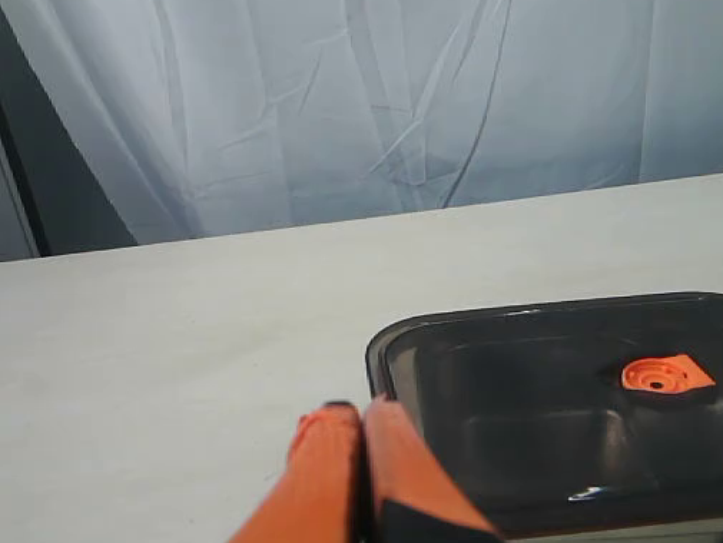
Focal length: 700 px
Q: Is the point at column 298, row 427 or is the point at column 338, row 525 the farther one from the camera?
A: point at column 298, row 427
Q: Is the point at column 10, row 410 set back farther from the camera than the point at column 288, row 186? Reply YES or NO.
A: NO
Q: Give me the depth of the point at column 461, row 164. In metres, please. No need to be exact.
A: 0.80
Q: Would you say the point at column 242, row 424 sits under 0.64 m away from the camera? Reply YES or NO.
A: YES
Q: What is the depth value of the point at column 195, row 30, in metres? No need to be exact.
A: 0.70
